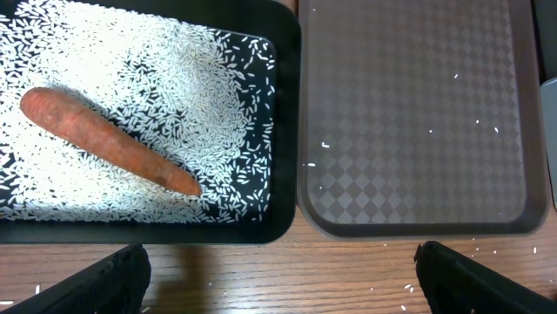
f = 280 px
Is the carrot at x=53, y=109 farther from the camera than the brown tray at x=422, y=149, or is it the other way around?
the brown tray
